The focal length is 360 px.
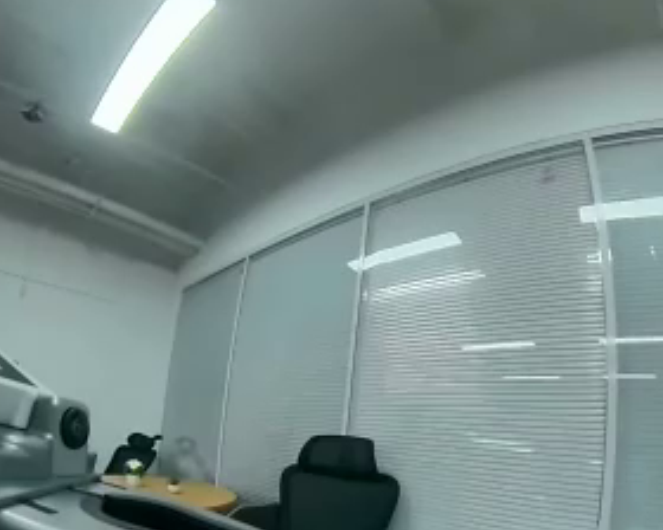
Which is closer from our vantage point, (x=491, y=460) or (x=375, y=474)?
(x=491, y=460)

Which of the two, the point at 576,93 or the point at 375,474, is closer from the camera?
the point at 375,474

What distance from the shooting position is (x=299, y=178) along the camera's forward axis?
2564 millimetres

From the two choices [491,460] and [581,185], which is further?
[581,185]

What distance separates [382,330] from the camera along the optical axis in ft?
5.194

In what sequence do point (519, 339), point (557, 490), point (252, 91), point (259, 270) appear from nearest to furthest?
point (557, 490)
point (519, 339)
point (259, 270)
point (252, 91)

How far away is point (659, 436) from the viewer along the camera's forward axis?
0.716 meters

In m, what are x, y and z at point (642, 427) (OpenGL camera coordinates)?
(0.945, -0.412, -0.763)

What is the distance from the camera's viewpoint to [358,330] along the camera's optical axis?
1.675 meters

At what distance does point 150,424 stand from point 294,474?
1945 millimetres

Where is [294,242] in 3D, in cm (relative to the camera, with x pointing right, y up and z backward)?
(-22.6, 14.2, -231.6)

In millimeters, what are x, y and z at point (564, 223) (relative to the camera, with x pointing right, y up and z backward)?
(866, 212, -1254)

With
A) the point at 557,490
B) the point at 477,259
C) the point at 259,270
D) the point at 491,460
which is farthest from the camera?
the point at 259,270

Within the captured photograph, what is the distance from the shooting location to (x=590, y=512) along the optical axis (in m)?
0.727

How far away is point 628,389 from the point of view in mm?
846

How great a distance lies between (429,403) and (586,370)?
23.40 inches

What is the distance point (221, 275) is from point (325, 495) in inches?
77.99

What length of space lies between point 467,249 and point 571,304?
498 mm

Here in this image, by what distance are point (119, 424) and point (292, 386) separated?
1728mm

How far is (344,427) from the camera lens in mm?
1474

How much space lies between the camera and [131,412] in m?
2.566

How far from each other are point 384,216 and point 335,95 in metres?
1.303

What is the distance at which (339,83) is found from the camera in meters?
2.684
